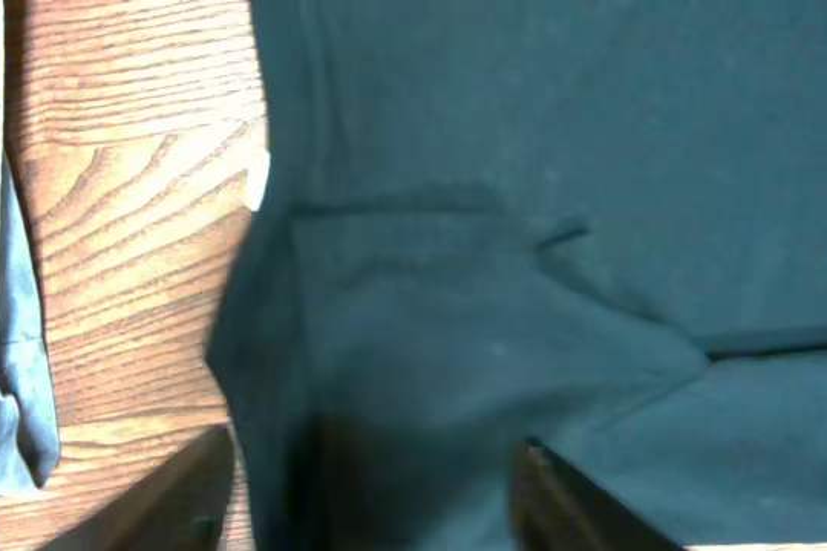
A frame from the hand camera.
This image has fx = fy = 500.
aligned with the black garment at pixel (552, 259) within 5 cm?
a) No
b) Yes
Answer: a) No
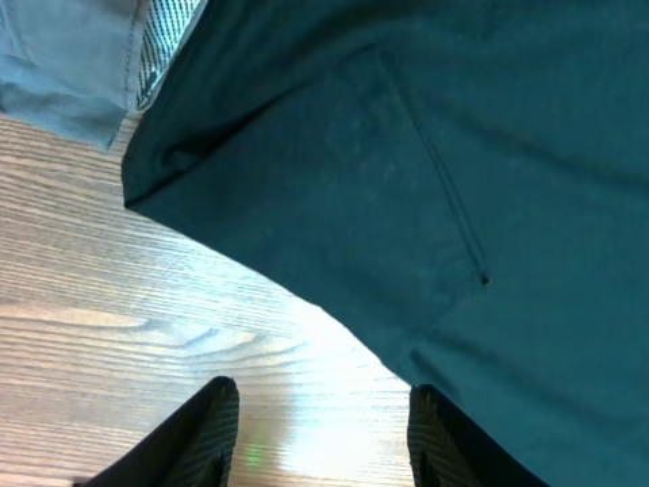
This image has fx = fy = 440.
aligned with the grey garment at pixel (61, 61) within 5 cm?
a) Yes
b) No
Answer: b) No
